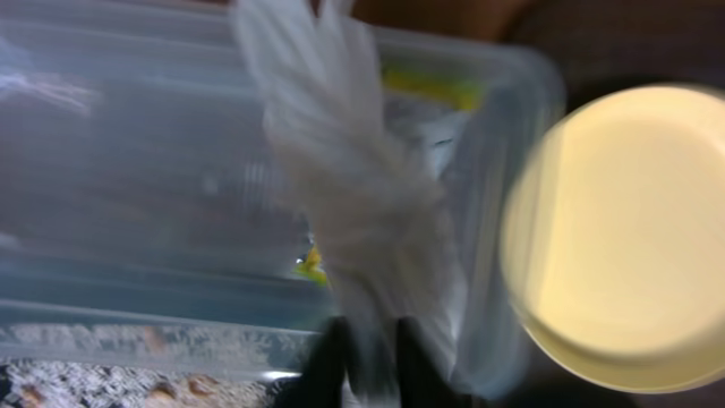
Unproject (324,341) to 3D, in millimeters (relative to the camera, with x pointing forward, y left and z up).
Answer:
(76, 8, -28)

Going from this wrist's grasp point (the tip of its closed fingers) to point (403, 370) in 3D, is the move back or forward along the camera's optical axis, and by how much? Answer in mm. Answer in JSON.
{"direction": "back", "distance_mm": 30}

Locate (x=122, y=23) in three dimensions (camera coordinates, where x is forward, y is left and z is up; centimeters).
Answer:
(22.5, 15.0, 11.2)

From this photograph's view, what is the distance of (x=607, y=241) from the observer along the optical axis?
0.238 metres

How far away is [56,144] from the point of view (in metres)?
0.229

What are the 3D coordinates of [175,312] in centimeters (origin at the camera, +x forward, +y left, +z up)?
(23.5, 12.2, -6.9)

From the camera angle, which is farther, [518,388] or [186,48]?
[518,388]

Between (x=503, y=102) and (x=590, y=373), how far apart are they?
18.2cm

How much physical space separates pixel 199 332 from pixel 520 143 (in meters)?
0.237

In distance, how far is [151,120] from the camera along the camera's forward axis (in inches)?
8.97

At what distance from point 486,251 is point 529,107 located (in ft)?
0.310

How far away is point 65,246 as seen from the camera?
0.233 metres

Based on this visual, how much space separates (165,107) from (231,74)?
0.152 feet

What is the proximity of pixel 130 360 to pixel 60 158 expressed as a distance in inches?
5.42

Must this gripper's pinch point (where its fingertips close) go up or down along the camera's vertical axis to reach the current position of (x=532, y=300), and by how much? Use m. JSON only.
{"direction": "down", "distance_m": 0.028}

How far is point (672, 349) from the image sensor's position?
0.240m

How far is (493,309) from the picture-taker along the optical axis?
242mm

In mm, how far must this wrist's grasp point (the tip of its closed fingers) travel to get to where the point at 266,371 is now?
171

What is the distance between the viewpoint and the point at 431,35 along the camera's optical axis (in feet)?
0.755

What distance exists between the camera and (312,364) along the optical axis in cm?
6.7

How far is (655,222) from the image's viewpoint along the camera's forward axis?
0.237m

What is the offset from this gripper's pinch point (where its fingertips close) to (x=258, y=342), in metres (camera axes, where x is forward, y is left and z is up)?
(0.140, 0.067, -0.055)
